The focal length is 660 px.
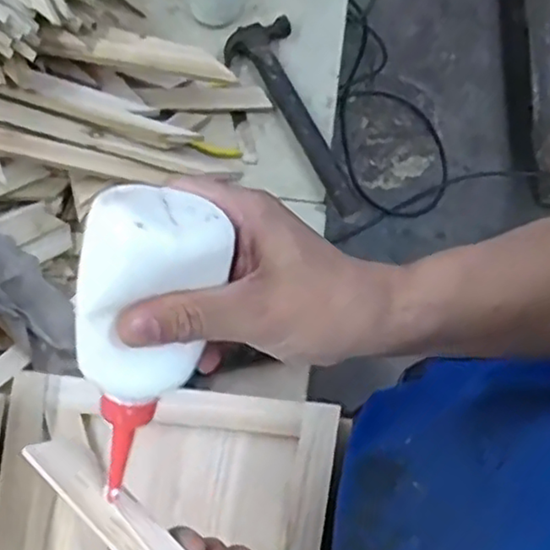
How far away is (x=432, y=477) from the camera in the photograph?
38.3 cm

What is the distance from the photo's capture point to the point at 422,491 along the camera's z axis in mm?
384

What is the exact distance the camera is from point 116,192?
29.0 cm

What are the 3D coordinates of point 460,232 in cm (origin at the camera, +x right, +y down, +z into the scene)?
(41.4, -9.2, 150.7)

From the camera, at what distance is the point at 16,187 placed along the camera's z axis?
0.732 metres

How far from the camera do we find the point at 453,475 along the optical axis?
36.9 centimetres

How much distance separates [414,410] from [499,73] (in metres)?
1.286

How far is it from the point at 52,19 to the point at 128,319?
545 mm

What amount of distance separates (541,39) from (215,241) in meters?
1.386

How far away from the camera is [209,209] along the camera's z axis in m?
0.301

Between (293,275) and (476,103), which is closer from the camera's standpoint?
(293,275)

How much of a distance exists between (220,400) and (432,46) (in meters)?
1.338

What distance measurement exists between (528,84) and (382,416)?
126.9cm

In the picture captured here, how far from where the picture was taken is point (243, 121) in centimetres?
81.7

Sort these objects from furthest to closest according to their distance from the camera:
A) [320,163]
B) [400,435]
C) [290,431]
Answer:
[320,163]
[290,431]
[400,435]

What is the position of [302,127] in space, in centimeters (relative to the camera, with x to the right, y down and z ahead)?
(3.2, -17.4, 79.7)

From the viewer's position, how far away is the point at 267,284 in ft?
1.003

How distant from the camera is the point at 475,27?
1593 millimetres

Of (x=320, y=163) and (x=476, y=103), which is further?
(x=476, y=103)

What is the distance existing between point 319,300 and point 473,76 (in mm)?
1395

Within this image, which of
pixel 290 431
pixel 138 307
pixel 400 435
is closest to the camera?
pixel 138 307

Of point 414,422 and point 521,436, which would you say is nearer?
point 521,436

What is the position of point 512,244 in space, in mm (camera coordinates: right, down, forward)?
(124, -15, 351)
